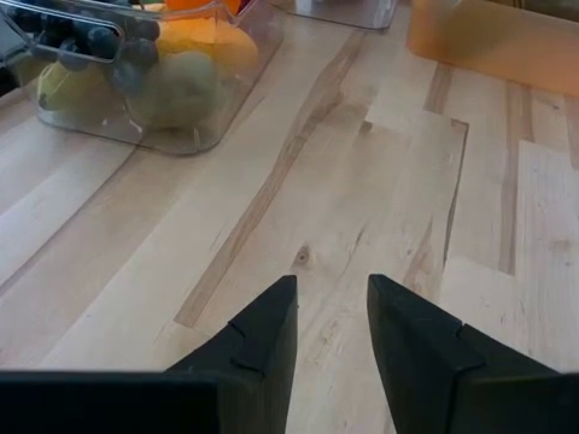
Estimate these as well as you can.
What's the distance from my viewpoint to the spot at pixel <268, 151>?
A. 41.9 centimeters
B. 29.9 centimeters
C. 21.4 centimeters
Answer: B.
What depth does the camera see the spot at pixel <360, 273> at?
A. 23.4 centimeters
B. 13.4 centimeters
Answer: A.
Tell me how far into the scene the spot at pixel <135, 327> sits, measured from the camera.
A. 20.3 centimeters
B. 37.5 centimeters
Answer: A.
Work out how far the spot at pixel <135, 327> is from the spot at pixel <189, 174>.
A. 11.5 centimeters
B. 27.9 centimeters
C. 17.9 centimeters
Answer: A.
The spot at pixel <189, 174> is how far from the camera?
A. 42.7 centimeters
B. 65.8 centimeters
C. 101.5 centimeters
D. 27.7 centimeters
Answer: D.
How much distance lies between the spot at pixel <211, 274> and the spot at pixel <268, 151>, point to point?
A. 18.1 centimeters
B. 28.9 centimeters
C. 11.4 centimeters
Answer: C.
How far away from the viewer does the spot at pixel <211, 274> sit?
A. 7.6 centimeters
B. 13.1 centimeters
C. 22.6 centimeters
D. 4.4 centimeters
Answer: C.
